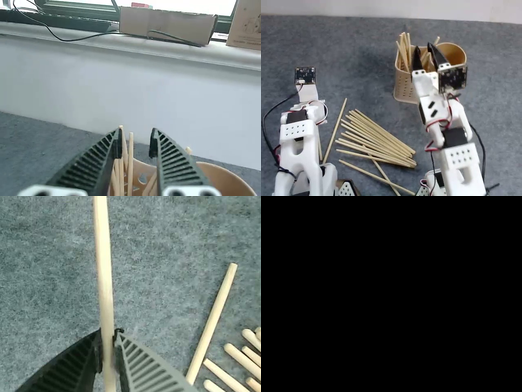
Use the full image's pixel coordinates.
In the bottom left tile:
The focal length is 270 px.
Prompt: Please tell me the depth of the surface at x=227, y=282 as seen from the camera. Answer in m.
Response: 0.166 m

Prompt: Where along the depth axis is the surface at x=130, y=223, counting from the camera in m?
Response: 0.175 m

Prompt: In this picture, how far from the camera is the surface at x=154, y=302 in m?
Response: 0.170 m

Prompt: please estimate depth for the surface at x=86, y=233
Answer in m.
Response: 0.176 m

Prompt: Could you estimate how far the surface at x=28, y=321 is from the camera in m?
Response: 0.174 m

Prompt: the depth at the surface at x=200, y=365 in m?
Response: 0.166 m

